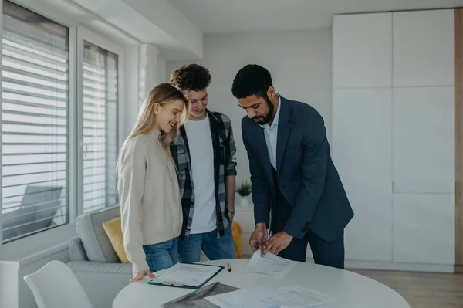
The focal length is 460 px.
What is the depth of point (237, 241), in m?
4.309
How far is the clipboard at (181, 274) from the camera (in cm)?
164.3
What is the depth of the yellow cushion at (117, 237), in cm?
297.7
